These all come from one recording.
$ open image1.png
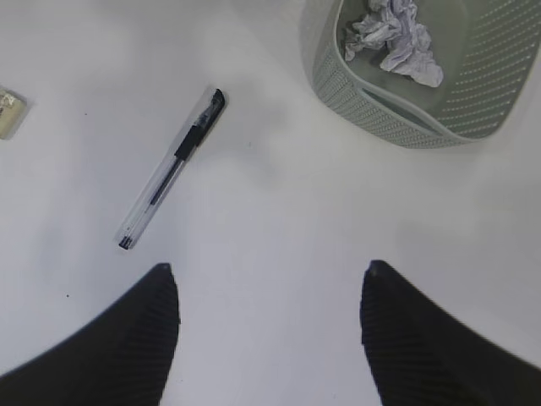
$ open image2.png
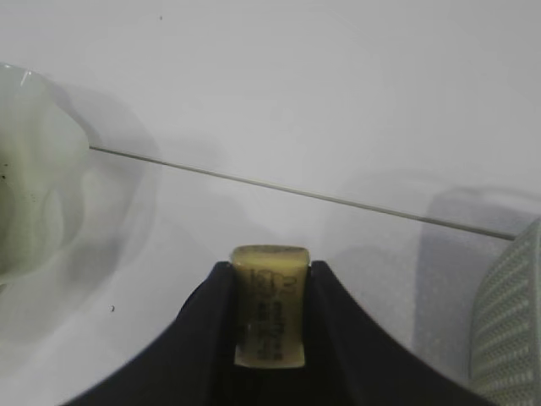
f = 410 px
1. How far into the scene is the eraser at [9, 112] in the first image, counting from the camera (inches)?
12.2
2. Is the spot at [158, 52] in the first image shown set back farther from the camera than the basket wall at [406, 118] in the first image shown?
Yes
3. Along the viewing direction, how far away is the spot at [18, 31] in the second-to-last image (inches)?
13.0
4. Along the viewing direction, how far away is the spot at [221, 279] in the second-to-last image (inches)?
13.4
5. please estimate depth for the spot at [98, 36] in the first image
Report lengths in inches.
13.5
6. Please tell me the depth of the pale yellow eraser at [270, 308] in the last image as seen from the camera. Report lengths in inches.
4.4
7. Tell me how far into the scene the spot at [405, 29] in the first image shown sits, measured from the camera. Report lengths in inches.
14.3
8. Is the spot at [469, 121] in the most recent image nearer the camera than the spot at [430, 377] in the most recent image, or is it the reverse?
spot at [430, 377] in the most recent image
